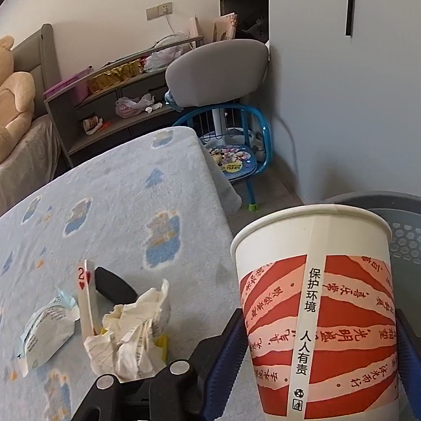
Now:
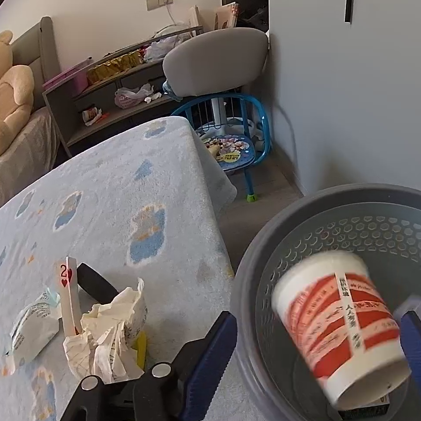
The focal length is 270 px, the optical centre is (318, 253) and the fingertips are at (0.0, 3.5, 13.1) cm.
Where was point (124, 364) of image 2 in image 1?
[151, 361]
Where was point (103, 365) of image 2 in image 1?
[128, 362]
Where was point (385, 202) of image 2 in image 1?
[389, 208]
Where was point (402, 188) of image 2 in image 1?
[405, 195]
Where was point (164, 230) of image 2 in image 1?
[179, 235]
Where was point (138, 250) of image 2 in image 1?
[155, 255]
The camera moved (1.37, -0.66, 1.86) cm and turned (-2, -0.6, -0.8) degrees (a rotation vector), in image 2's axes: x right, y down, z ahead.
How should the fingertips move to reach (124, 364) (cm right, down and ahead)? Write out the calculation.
Match in image 1: (151, 361)
Lens distortion: too large to triangulate
Estimated depth ≈ 12.9 cm
Right of the camera ≈ -12.4 cm
Down from the camera ≈ 7.1 cm
From the fingertips = (right, down, depth) − fingertips = (-12.4, 7.1, 12.9) − (0.0, 3.5, 13.1) = (-12.4, 3.6, -0.2) cm
Between the fingers? no
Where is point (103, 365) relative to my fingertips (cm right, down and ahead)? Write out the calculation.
Match in image 1: (128, 362)
Lens distortion: too large to triangulate
Estimated depth ≈ 12.4 cm
Right of the camera ≈ -14.2 cm
Down from the camera ≈ 7.4 cm
From the fingertips = (right, down, depth) − fingertips = (-14.2, 7.4, 12.4) − (0.0, 3.5, 13.1) = (-14.2, 3.9, -0.7) cm
Between the fingers? no
